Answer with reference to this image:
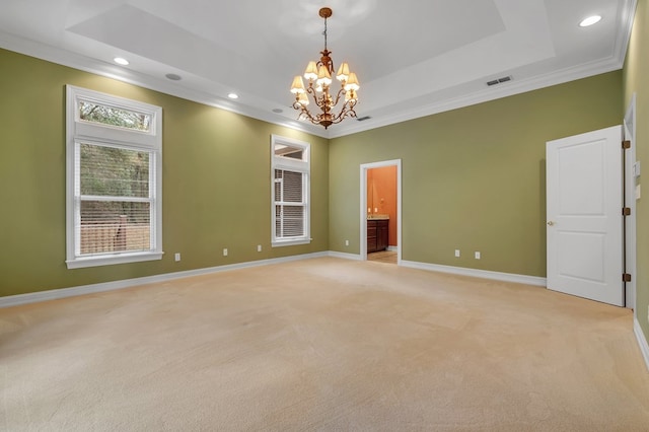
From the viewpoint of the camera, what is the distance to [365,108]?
19.1ft

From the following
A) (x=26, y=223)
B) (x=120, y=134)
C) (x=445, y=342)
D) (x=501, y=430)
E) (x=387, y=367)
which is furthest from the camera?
(x=120, y=134)

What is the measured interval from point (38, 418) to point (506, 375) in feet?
9.10

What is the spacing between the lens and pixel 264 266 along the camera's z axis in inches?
236

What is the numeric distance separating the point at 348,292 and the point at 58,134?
4.30 metres

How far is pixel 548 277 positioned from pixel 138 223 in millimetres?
6110

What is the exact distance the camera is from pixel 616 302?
345 cm

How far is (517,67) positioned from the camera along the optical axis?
13.3 feet

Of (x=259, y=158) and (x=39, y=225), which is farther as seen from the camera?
(x=259, y=158)

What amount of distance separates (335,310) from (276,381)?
146 cm

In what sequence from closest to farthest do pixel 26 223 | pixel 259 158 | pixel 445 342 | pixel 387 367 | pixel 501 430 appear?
pixel 501 430 → pixel 387 367 → pixel 445 342 → pixel 26 223 → pixel 259 158

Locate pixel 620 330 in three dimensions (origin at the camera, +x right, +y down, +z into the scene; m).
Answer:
(2.74, 1.06, 2.74)

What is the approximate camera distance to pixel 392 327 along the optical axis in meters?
2.84

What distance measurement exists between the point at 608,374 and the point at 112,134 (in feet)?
19.2

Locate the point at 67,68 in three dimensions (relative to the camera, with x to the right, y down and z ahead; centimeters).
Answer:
(-336, -193, 387)

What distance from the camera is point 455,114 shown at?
5.29 m

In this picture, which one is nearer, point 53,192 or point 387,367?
point 387,367

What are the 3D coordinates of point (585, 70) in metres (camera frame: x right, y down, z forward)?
(3.52, -1.96, 3.99)

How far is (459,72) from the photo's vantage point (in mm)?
4488

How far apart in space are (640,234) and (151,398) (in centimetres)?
392

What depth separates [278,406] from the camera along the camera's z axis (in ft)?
5.51

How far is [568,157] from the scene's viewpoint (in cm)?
391
